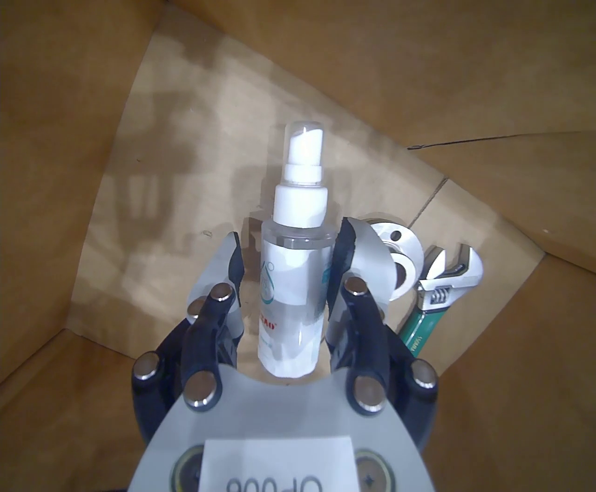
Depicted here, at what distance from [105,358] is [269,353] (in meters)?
0.132

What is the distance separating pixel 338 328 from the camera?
0.080m

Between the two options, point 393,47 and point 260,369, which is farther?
point 260,369

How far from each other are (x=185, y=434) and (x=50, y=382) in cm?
14.4

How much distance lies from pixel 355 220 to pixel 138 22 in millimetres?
134

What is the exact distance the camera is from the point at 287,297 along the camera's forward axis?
101 mm

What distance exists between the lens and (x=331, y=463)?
49 millimetres

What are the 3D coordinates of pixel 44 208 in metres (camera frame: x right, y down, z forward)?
(-0.111, -0.014, 0.095)

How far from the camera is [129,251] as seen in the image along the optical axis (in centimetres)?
13.8

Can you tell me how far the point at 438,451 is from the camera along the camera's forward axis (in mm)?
154

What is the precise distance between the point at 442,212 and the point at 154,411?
0.552 ft

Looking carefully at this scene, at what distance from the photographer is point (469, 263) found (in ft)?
0.453

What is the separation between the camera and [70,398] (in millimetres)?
122

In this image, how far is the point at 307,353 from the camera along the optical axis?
111 millimetres

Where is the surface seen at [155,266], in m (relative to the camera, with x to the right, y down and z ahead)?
(-0.086, 0.017, 0.142)

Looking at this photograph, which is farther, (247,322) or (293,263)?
(247,322)

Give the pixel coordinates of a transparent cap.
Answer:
(303, 143)

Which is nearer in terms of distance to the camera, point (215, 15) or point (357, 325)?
point (357, 325)
